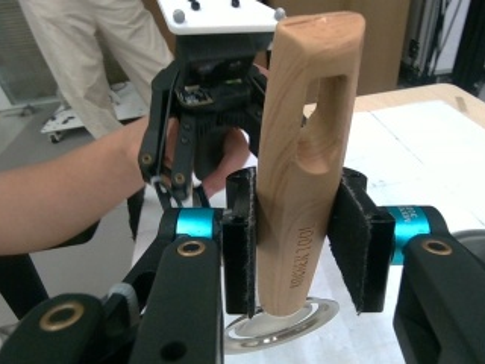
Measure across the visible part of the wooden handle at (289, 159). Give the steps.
Real size ~ 2.1 cm
Edge pixels: (260, 156), (341, 167)
Size in the image = sqrt((341 - 260)**2 + (167 - 156)**2) = 82 px
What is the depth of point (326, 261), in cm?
32.6
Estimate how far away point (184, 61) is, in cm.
19.1
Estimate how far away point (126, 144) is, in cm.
33.6
